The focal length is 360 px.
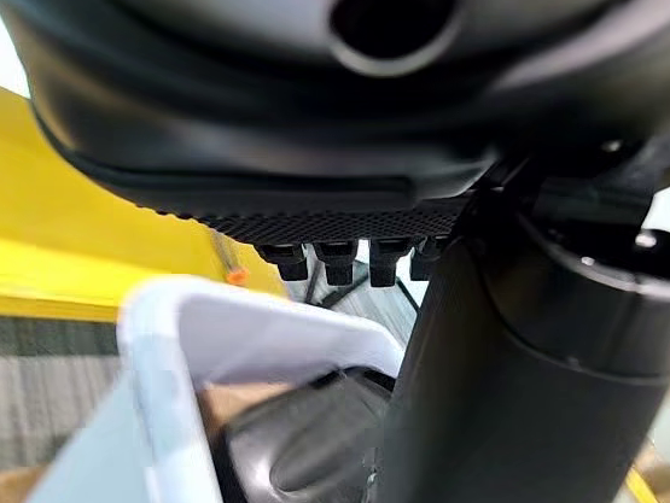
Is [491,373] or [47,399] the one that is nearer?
[491,373]

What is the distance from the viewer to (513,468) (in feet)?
0.200

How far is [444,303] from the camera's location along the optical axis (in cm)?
6.9

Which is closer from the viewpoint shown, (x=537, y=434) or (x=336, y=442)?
(x=537, y=434)

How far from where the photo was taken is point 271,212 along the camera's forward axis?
2.79 inches

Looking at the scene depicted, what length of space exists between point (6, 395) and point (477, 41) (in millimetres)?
760

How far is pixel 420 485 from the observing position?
72 millimetres

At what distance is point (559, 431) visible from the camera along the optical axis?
56 mm

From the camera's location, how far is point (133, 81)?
5.2cm

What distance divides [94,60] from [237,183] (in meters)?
0.024

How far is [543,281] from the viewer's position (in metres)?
0.054

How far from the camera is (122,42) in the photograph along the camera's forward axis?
1.92 inches

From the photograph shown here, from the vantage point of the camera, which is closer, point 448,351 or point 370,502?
point 448,351

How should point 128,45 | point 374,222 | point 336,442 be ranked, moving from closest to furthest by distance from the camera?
point 128,45 < point 374,222 < point 336,442

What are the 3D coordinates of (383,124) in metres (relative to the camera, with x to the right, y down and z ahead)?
(0.007, -0.018, 0.054)

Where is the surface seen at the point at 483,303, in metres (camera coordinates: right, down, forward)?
(0.025, 0.009, 0.060)

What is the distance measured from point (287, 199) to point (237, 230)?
0.029 m

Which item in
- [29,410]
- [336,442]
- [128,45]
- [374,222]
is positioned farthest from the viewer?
[29,410]

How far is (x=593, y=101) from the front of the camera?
0.049m

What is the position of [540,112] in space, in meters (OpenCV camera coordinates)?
(0.029, -0.020, 0.051)
